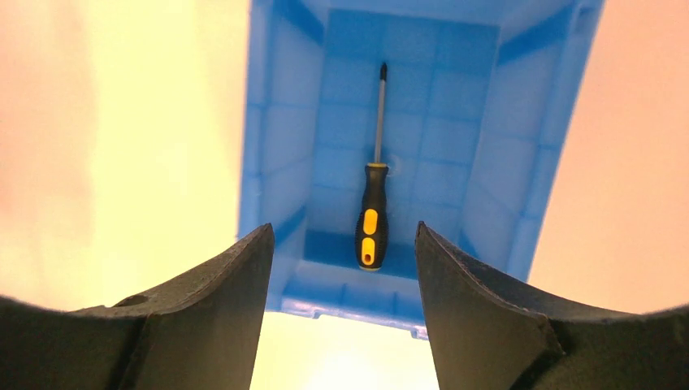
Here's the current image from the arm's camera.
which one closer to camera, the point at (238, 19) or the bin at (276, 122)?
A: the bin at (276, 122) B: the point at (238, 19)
A
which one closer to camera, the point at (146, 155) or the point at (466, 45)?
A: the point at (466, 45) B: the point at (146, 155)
A
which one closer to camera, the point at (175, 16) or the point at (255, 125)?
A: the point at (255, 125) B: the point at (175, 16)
A
